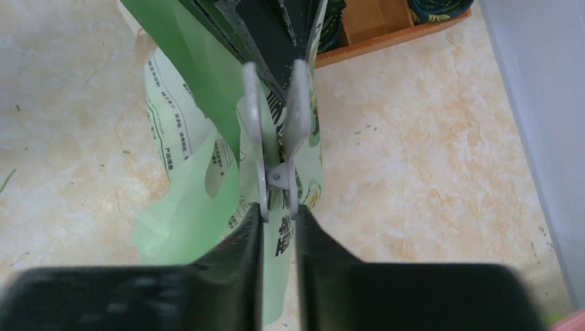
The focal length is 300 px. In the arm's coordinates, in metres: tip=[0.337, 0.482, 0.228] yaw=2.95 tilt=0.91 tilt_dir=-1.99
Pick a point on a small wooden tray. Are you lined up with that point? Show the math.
Small wooden tray: at (379, 24)
Where the gripper would land if lowered straight down: (238, 186)
Error right in the image: about 0.175 m
Error up in the image: about 0.207 m
Image right, in the arm's axes = (cos(yaw), sin(yaw)) = (cos(2.95), sin(2.95)) = (-0.982, 0.190)
Image up, in the arm's axes = (-sin(yaw), cos(yaw)) = (-0.190, -0.982)
Move = error right * image right + error up * image up = 0.175 * (-0.982, 0.190) + 0.207 * (-0.190, -0.982) = (-0.211, -0.170) m
New position = tip + move = (0.337, 0.482) + (-0.211, -0.170) = (0.126, 0.312) m
Length of the move = sqrt((-0.211)^2 + (-0.170)^2) = 0.271 m
Lined up (within 0.02 m)? 0.271 >= 0.02, so no
